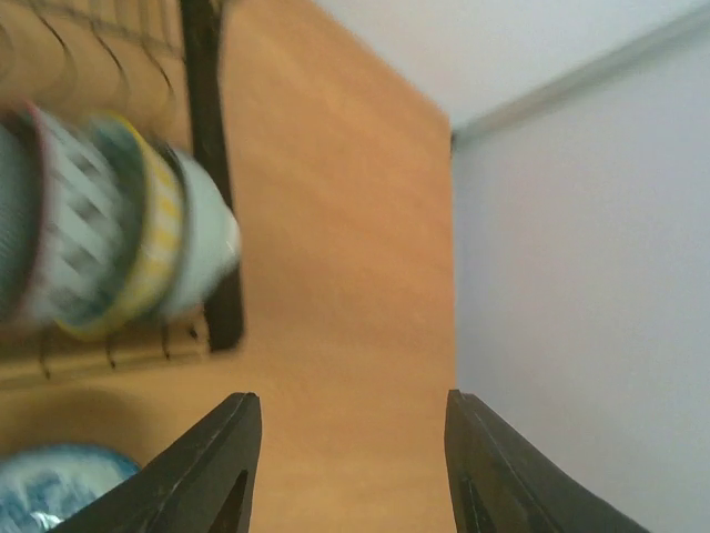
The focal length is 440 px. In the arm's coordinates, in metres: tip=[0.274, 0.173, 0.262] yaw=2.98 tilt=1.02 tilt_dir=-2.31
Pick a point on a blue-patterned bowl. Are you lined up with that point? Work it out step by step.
Blue-patterned bowl: pixel (48, 483)
Where the gripper would land if it went straight down: (90, 417)
Gap right in the image ≈ -0.019 m
Gap up in the image ≈ -0.035 m
Image right, in the arm's axes = (cos(yaw), sin(yaw)) = (cos(2.98), sin(2.98)) = (-0.987, 0.161)
Image up, in the arm's axes = (-sin(yaw), cos(yaw)) = (-0.161, -0.987)
Move = gap right · image right + gap up · image up = -0.019 · (-0.987, 0.161) + (-0.035) · (-0.161, -0.987) = (0.024, 0.031) m
New position = tip + move = (0.274, 0.173) + (0.024, 0.031) = (0.298, 0.204) m
Distance to move = √(0.024² + 0.031²) = 0.039 m
Lined up (within 0.02 m)? 0.039 ≥ 0.02, so no
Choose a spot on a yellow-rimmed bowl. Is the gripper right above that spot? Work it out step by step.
Yellow-rimmed bowl: pixel (149, 182)
Where the gripper would land if it went straight down: (90, 417)
Gap right in the image ≈ -0.019 m, ignoring height (the point only appears right of the landing spot because of the viewpoint)
Gap up in the image ≈ 0.109 m
Image right, in the arm's axes = (cos(yaw), sin(yaw)) = (cos(2.98), sin(2.98)) = (-0.987, 0.161)
Image up, in the arm's axes = (-sin(yaw), cos(yaw)) = (-0.161, -0.987)
Move = gap right · image right + gap up · image up = -0.019 · (-0.987, 0.161) + 0.109 · (-0.161, -0.987) = (0.001, -0.111) m
New position = tip + move = (0.274, 0.173) + (0.001, -0.111) = (0.275, 0.062) m
Distance to move = √(0.001² + (-0.111)²) = 0.111 m
Lined up (within 0.02 m)? 0.111 ≥ 0.02, so no
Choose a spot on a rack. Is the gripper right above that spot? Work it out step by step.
Rack: pixel (134, 58)
Where the gripper would land if it went straight down: (90, 417)
Gap right in the image ≈ -0.024 m, ignoring height (the point only appears right of the landing spot because of the viewpoint)
Gap up in the image ≈ 0.260 m
Image right, in the arm's axes = (cos(yaw), sin(yaw)) = (cos(2.98), sin(2.98)) = (-0.987, 0.161)
Image up, in the arm's axes = (-sin(yaw), cos(yaw)) = (-0.161, -0.987)
Move = gap right · image right + gap up · image up = -0.024 · (-0.987, 0.161) + 0.260 · (-0.161, -0.987) = (-0.018, -0.260) m
New position = tip + move = (0.274, 0.173) + (-0.018, -0.260) = (0.256, -0.087) m
Distance to move = √((-0.018)² + (-0.260)²) = 0.261 m
Lined up (within 0.02 m)? 0.261 ≥ 0.02, so no
